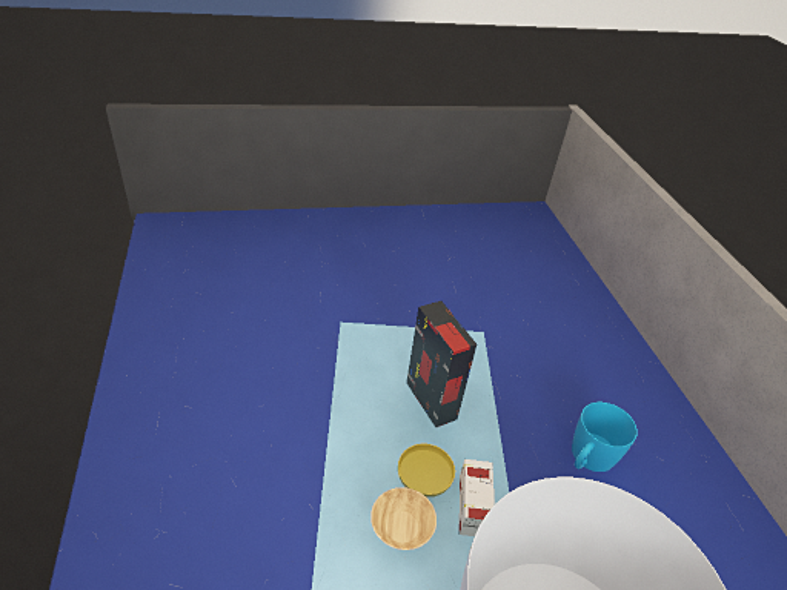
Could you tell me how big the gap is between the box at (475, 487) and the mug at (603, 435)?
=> ~0.118 metres.
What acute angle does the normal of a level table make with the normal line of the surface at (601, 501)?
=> ~88°.
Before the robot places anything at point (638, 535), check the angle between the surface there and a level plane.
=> ~86°.
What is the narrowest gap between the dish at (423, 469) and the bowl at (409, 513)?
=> ~0.011 metres.
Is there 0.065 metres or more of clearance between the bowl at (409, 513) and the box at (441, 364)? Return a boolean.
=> True
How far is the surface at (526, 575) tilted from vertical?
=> ~90°.
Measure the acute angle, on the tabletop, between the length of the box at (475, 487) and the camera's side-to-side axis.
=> ~85°.
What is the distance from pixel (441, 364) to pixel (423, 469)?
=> ~0.147 metres.
